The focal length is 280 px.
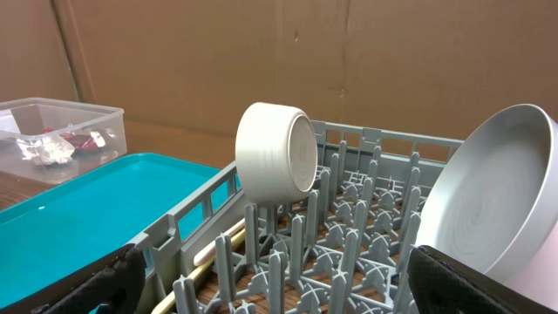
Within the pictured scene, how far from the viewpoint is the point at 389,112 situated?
0.56 m

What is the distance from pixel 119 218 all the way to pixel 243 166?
25.9 cm

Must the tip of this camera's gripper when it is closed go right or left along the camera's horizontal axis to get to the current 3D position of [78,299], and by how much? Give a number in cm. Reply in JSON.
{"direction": "left", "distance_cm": 4.6}

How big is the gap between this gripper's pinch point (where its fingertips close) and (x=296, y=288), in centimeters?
22.7

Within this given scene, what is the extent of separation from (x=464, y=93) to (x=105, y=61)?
0.92 meters

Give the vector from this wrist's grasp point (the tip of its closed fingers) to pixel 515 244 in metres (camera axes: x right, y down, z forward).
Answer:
(0.144, 0.019, 0.074)

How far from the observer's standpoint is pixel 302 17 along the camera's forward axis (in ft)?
1.83

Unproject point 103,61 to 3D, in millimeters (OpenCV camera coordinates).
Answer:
(-515, -280, 835)

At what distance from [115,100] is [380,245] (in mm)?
870

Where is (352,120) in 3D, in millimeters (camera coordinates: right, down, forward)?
(160, -73, 596)

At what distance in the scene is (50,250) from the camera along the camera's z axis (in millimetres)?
353

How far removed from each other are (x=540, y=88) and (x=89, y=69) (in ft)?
3.62

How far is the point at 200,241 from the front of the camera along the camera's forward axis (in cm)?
29.6

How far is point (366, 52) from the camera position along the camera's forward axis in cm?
53.6

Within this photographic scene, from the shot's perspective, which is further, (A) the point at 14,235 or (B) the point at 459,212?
(A) the point at 14,235

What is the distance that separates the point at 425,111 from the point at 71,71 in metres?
1.04

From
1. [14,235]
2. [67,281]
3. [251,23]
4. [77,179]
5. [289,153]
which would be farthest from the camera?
[251,23]

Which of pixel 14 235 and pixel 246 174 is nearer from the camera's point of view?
pixel 246 174

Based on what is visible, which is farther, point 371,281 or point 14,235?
point 14,235

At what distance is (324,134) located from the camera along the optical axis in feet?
1.67

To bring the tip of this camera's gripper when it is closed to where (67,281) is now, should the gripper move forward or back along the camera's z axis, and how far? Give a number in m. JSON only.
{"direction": "back", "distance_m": 0.029}

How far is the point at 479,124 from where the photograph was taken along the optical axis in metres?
0.51

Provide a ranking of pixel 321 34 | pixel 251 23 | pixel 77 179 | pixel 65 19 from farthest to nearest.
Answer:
1. pixel 65 19
2. pixel 251 23
3. pixel 321 34
4. pixel 77 179

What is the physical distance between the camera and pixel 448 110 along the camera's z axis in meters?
0.52

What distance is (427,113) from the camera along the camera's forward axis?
0.53m

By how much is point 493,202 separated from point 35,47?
1.16m

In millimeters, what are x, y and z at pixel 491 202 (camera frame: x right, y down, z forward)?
(189, 41, 247)
